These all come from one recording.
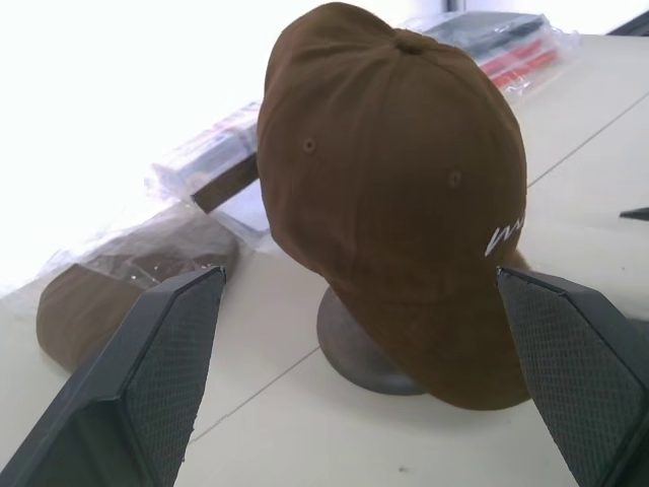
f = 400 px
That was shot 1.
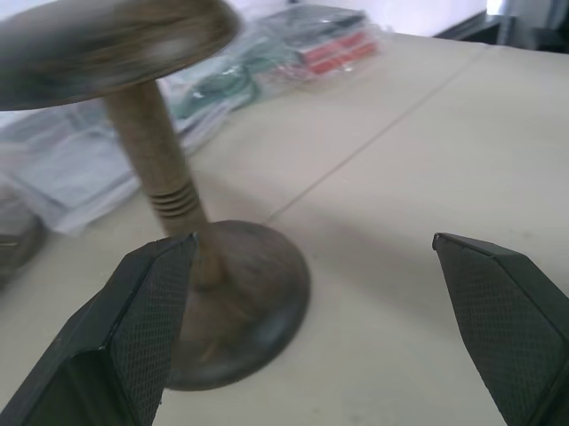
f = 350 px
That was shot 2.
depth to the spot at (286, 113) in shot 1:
7.7 inches.
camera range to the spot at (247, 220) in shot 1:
17.0 inches.
